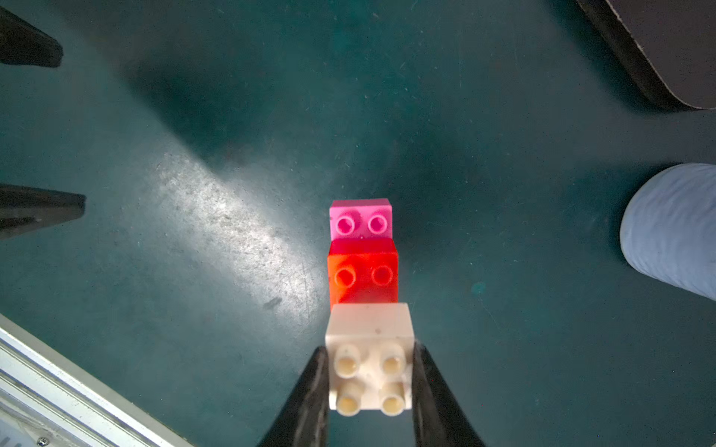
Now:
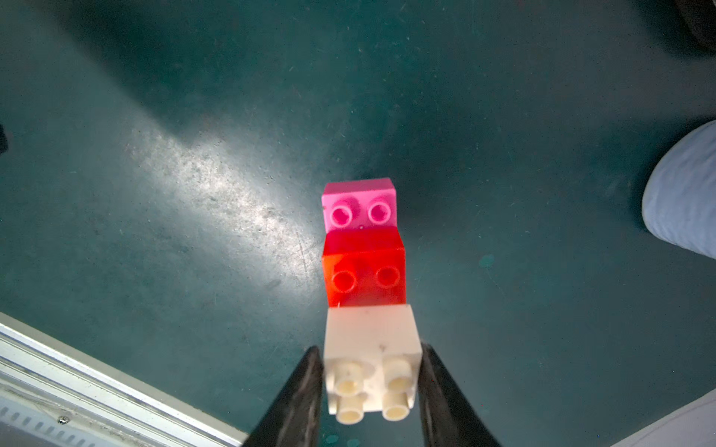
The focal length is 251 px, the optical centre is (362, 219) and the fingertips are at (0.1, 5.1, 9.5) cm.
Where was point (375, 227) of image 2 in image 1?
[373, 237]
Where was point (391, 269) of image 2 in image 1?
[386, 269]
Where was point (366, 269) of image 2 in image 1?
[365, 268]
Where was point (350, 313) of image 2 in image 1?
[350, 306]
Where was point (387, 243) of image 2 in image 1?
[383, 248]
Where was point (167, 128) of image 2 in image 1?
[195, 153]
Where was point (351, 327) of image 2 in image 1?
[350, 319]
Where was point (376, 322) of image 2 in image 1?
[373, 313]
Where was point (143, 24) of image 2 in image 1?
[188, 70]
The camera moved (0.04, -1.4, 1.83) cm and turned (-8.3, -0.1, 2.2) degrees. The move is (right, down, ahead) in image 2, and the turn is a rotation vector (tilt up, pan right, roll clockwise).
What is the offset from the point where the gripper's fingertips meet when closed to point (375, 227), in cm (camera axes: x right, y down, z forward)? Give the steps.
Match in image 1: (373, 237)
Lens distortion: small
Without the rotation = (373, 237) rotated by (8.3, 0.1, -2.2) degrees = (373, 200)
Disparity in y = 200 - 227 = -27 px
Pixels from centre = 200 - 219 = -19 px
Depth = (focal length * move down - pixels from centre * move ahead) / disparity = (251 * (-1.4) - (-19) * 1.83) / (-27) = (-351.4 - (-34.77)) / (-27) = -316.63 / (-27) = 11.7 cm
Right of the camera = (x - centre x) * depth / focal length = (375 - 362) * 11.7 / 251 = 0.6 cm
Down from the camera = (y - centre y) * depth / focal length = (227 - 219) * 11.7 / 251 = 0.4 cm
Offset = (right, down, depth) - fingertips = (0.6, 0.4, 11.7) - (0.1, 5.1, 9.5) = (0.5, -4.7, 2.2) cm
Between the fingers? no
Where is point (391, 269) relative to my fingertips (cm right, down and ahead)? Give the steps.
Match in image 1: (386, 269)
Lens distortion: small
Without the rotation = (386, 269) rotated by (8.3, 0.1, -2.2) degrees = (387, 231)
Disparity in y = 231 - 269 = -38 px
Pixels from centre = 231 - 219 = 12 px
Depth = (focal length * move down - pixels from centre * move ahead) / disparity = (251 * (-1.4) - 12 * 1.83) / (-38) = (-351.4 - 21.96) / (-38) = -373.36 / (-38) = 9.8 cm
Right of the camera ~ 1.1 cm
Down from the camera ~ 1.8 cm
Offset = (right, down, depth) - fingertips = (1.1, 1.8, 9.8) - (0.1, 5.1, 9.5) = (1.0, -3.3, 0.3) cm
Between the fingers? no
